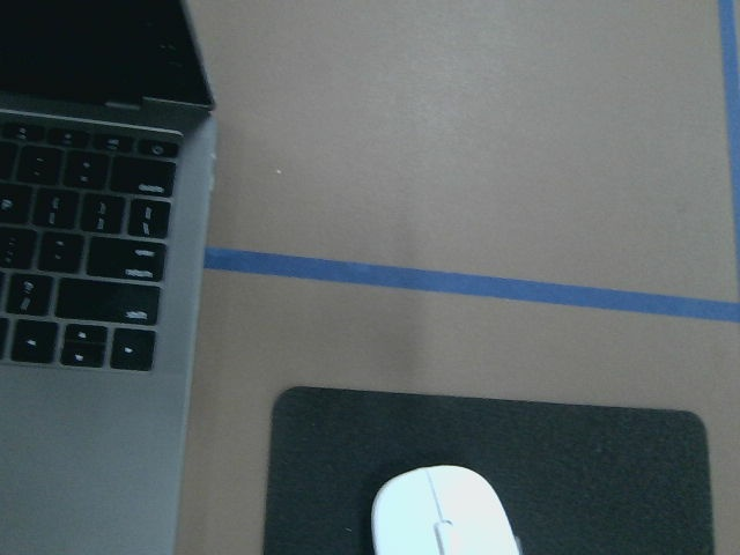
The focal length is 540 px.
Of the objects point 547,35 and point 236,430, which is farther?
point 547,35

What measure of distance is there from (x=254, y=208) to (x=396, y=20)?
0.12 meters

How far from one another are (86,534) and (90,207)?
13.5 cm

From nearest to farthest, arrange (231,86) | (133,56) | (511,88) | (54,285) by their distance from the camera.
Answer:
(133,56) < (54,285) < (231,86) < (511,88)

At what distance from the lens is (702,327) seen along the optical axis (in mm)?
273

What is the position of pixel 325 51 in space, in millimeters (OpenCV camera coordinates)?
(-22, -115, 270)

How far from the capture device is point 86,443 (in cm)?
21.8

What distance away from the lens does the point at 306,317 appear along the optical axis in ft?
0.81

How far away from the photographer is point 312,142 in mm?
261

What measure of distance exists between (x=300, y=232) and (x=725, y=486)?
0.24 meters

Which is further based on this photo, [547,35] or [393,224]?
[547,35]

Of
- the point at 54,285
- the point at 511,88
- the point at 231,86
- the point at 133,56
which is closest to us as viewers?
the point at 133,56

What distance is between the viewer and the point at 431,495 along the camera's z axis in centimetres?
22.8

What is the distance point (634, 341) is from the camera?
0.27 metres

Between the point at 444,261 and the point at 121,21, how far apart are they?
0.538 ft

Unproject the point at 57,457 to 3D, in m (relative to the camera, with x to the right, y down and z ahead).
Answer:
(-0.126, 0.072, 0.216)

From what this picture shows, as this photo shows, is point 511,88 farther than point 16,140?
Yes

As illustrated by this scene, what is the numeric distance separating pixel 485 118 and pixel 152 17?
163 millimetres

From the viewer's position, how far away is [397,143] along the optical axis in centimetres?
26.7

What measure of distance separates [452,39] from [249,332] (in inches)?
7.20

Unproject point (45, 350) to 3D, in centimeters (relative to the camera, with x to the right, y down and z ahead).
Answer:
(-13.4, 2.9, 22.1)

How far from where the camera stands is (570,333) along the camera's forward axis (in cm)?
26.2

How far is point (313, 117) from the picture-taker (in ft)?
0.86
